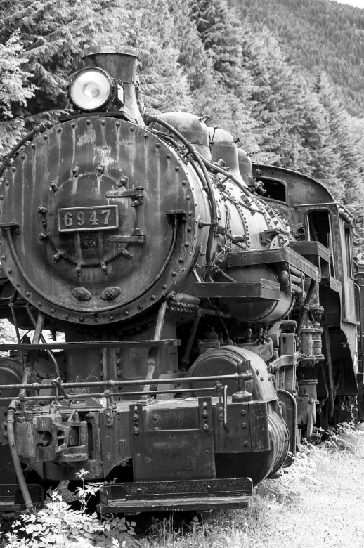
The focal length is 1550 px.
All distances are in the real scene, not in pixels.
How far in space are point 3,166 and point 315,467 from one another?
4954 mm

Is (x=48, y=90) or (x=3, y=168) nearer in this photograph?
(x=3, y=168)

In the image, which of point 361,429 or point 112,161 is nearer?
point 112,161

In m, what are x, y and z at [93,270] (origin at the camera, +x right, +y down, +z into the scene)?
(-0.69, -0.03, 12.05)

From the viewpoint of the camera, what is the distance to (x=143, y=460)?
33.2 ft

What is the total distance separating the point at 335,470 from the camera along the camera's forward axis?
16.2 metres

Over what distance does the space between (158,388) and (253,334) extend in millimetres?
2449

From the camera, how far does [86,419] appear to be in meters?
10.3

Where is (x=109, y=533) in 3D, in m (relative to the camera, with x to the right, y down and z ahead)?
(-0.48, 1.74, 10.42)

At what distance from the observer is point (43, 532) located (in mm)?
10008

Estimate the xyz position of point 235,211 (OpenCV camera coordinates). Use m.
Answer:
(0.48, -0.57, 14.13)

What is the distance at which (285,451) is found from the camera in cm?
1202

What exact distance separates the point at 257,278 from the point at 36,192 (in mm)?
1953

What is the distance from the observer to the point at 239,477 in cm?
1047

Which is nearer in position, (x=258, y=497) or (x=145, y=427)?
(x=145, y=427)

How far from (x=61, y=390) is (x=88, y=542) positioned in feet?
3.91

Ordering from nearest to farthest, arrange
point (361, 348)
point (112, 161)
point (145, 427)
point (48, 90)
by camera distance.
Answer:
point (145, 427) → point (112, 161) → point (361, 348) → point (48, 90)

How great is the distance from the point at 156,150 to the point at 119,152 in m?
0.32

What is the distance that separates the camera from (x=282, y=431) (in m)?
11.7

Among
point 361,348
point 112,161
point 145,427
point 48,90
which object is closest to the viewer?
point 145,427

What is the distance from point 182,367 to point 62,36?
18501 mm

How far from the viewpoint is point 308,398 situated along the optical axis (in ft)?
52.5

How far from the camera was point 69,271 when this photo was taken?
1214cm
